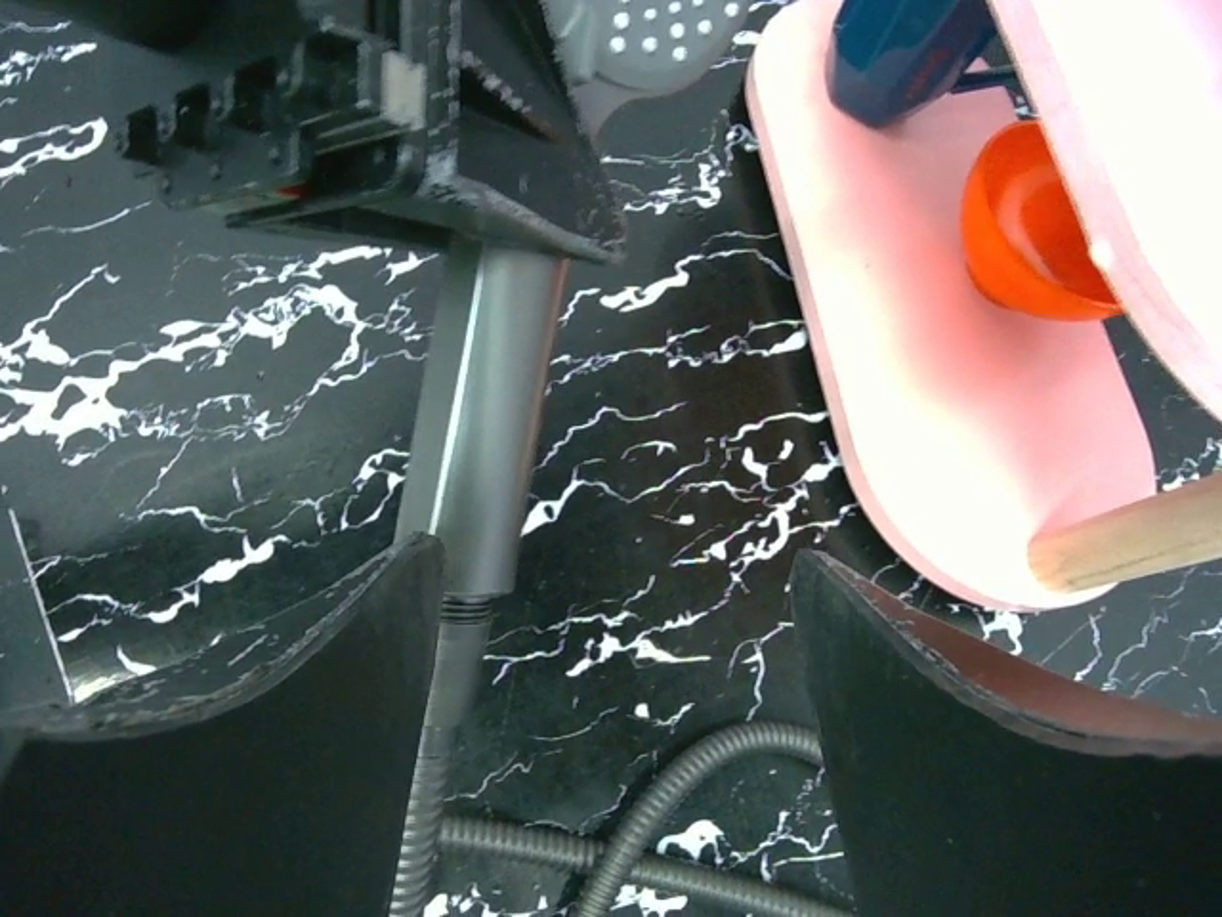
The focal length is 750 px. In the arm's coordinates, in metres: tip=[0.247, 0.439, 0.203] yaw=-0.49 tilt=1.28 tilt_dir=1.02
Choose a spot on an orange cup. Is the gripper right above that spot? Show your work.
Orange cup: pixel (1024, 243)
Spot straight below the gripper: (525, 682)
Error right in the picture ≈ 0.247 m
Error up in the picture ≈ 0.220 m
Picture right, in the arm's axes = (cos(yaw), sin(yaw)) = (cos(-0.49), sin(-0.49)) = (0.882, -0.471)
Picture up, in the arm's axes = (-sin(yaw), cos(yaw)) = (0.471, 0.882)
Move = error right * picture right + error up * picture up = 0.247 * (0.882, -0.471) + 0.220 * (0.471, 0.882) = (0.321, 0.078) m
Target = tip + move = (0.247, 0.439) + (0.321, 0.078) = (0.568, 0.517) m
Distance to move = sqrt(0.321^2 + 0.078^2) = 0.330 m
Lined up (within 0.02 m)? 0.330 >= 0.02, so no
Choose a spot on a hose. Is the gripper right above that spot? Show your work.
Hose: pixel (472, 835)
Spot straight below the gripper: (525, 682)
Error right in the picture ≈ -0.018 m
Error up in the picture ≈ -0.058 m
Picture right, in the arm's axes = (cos(yaw), sin(yaw)) = (cos(-0.49), sin(-0.49)) = (0.882, -0.471)
Picture up, in the arm's axes = (-sin(yaw), cos(yaw)) = (0.471, 0.882)
Move = error right * picture right + error up * picture up = -0.018 * (0.882, -0.471) + (-0.058) * (0.471, 0.882) = (-0.043, -0.043) m
Target = tip + move = (0.247, 0.439) + (-0.043, -0.043) = (0.204, 0.396) m
Distance to move = sqrt((-0.043)^2 + (-0.043)^2) = 0.061 m
Lined up (within 0.02 m)? 0.061 >= 0.02, so no
